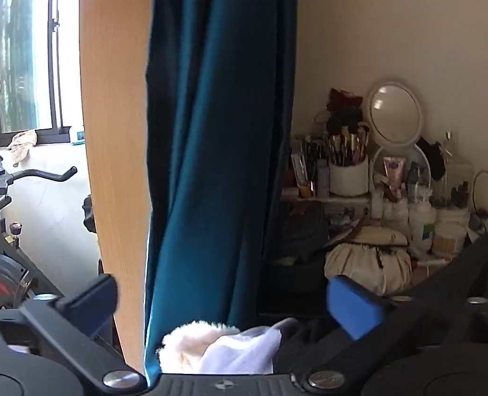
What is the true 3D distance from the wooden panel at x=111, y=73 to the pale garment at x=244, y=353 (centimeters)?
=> 53.3
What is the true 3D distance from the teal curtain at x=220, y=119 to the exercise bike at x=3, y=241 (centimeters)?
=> 121.2
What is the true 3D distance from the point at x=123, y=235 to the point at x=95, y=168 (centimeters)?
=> 15.2
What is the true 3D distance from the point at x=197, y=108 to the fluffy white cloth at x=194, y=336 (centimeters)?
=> 33.5
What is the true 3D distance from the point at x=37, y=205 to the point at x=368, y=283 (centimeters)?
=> 146.2
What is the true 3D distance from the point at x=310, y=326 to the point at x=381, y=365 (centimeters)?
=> 44.4
